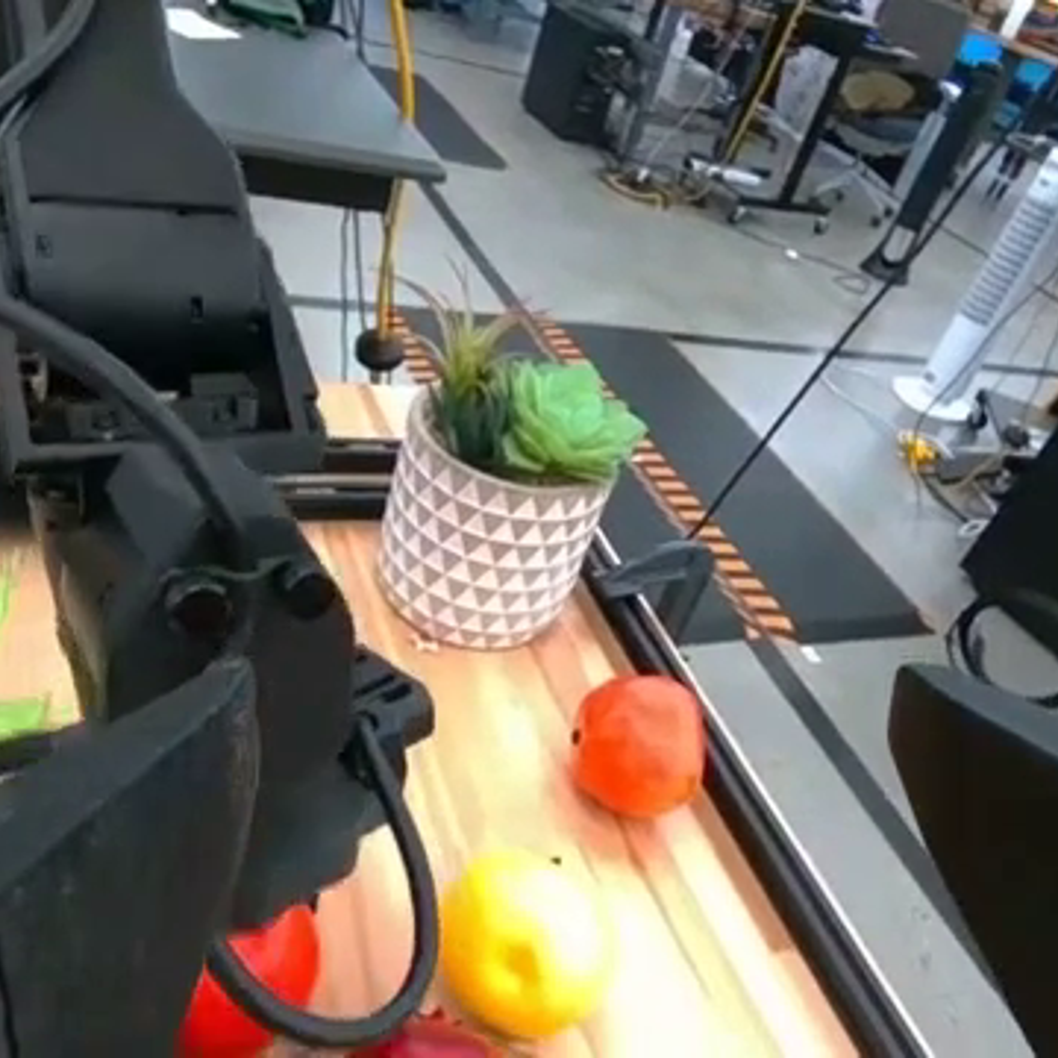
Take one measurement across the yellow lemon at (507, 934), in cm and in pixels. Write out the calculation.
Actual span ~ 7.5 cm
Edge pixels: (450, 888), (594, 1004)
Span in the image = sqrt((594 - 450)**2 + (1004 - 888)**2) = 185 px
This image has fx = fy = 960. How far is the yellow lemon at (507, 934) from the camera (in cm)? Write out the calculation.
Depth = focal length * actual span / span in the image = 960 * 7.5 / 185 = 38.9 cm
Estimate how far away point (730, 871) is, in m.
0.52
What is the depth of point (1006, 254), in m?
2.99
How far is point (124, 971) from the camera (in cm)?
7.4
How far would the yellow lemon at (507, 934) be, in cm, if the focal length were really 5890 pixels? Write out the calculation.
Depth = focal length * actual span / span in the image = 5890 * 7.5 / 185 = 238.8 cm
